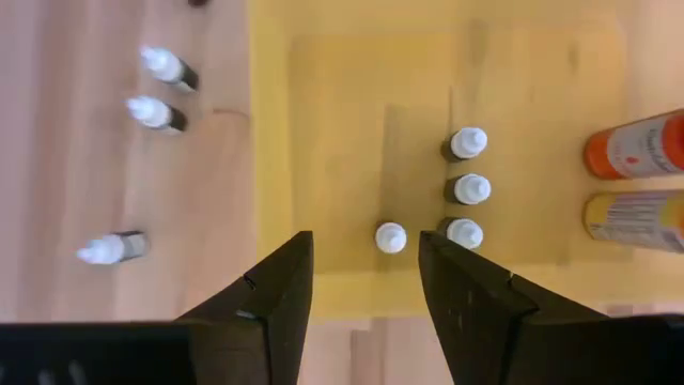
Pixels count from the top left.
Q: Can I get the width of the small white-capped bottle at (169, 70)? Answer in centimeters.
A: 1.8
